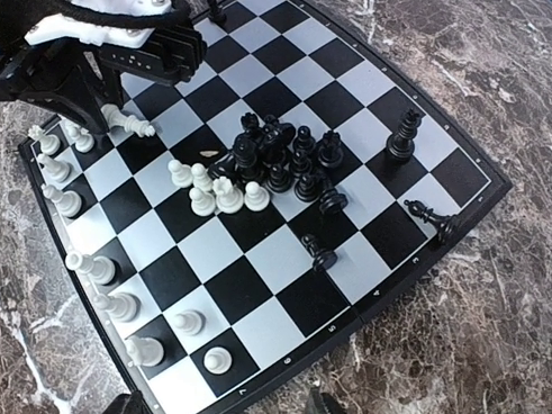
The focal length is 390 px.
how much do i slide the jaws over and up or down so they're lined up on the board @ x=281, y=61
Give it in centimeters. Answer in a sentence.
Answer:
Jog 4.4 centimetres right and 7.5 centimetres up.
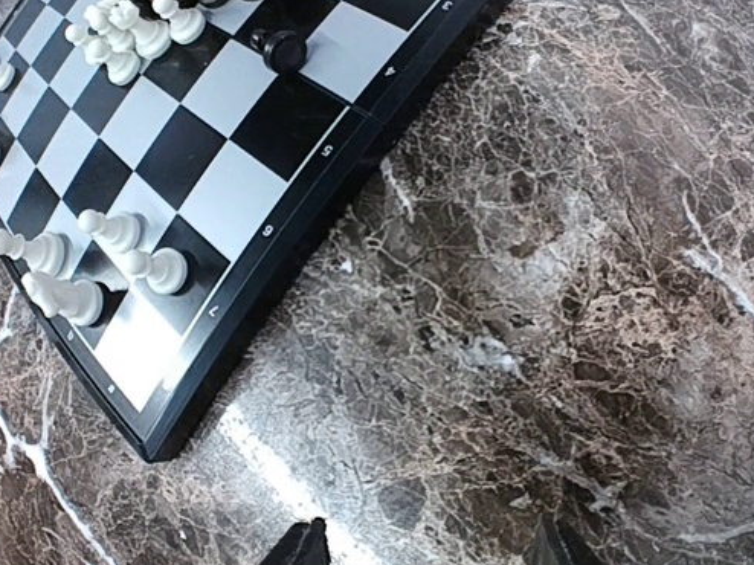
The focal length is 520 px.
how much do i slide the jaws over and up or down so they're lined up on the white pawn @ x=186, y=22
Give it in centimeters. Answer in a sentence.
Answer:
Jog 9.6 centimetres left and 10.5 centimetres up.
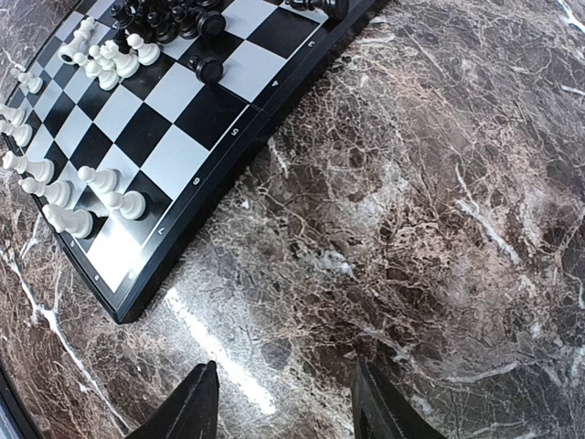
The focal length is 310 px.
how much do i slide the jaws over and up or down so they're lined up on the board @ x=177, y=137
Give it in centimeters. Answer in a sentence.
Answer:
Jog 5.9 centimetres left and 5.8 centimetres up.
